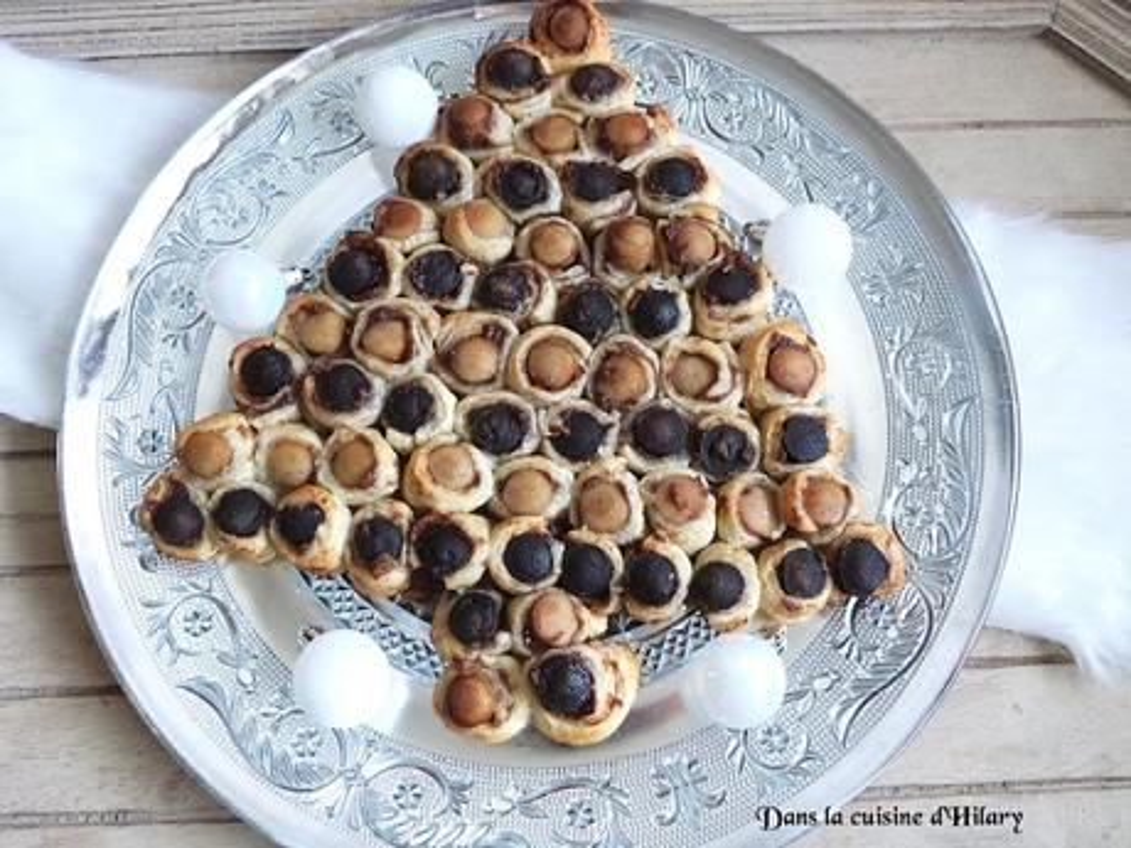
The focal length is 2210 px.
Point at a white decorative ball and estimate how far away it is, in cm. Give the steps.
Location: (736, 682)
Endpoints: (684, 699), (783, 664)
Span in the image = sqrt((783 - 684)^2 + (699 - 664)^2) = 105 px
Physical span ≈ 3.4 cm
Depth = focal length * physical span / span in the image = 2210 * 3.4 / 105 = 71.6 cm
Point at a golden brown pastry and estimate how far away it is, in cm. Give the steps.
Location: (583, 691)
Endpoints: (534, 721), (638, 657)
Span in the image = sqrt((638 - 534)^2 + (721 - 657)^2) = 122 px
Physical span ≈ 3.9 cm
Depth = focal length * physical span / span in the image = 2210 * 3.9 / 122 = 70.6 cm
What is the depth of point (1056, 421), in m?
0.80
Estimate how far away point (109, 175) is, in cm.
79.7
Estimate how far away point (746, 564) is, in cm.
72.6
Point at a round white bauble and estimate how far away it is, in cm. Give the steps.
Location: (340, 679)
Endpoints: (325, 723), (357, 632)
Span in the image = sqrt((357 - 325)^2 + (723 - 632)^2) = 96 px
Physical span ≈ 3.1 cm
Depth = focal length * physical span / span in the image = 2210 * 3.1 / 96 = 71.4 cm
